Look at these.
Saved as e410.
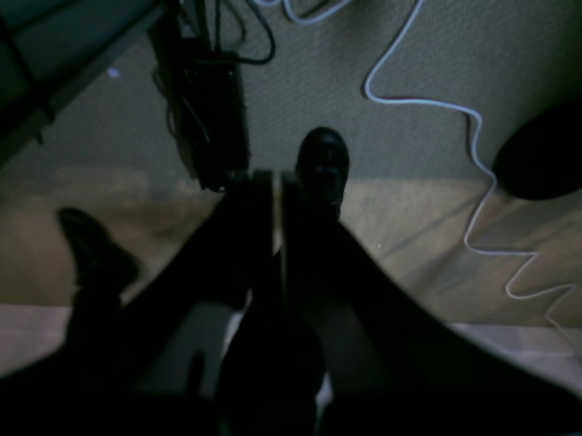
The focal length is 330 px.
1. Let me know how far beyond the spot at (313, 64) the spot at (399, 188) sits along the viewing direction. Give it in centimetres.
14.1 cm
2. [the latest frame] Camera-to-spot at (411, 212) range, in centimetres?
62.3 cm
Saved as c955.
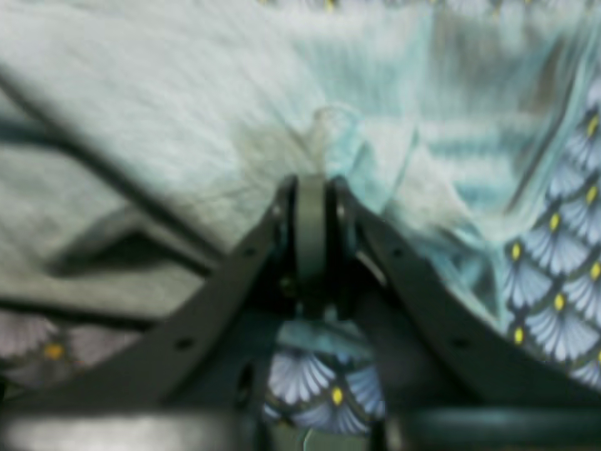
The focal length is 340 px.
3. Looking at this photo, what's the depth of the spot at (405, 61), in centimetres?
14.4 cm
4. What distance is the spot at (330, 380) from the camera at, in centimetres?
14.3 cm
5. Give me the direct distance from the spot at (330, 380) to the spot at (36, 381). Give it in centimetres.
11.9 cm
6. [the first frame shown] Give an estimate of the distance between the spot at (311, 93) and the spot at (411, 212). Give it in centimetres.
29.5 cm
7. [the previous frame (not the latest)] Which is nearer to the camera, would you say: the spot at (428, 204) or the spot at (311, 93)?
The spot at (311, 93)
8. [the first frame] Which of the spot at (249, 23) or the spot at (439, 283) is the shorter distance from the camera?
The spot at (249, 23)
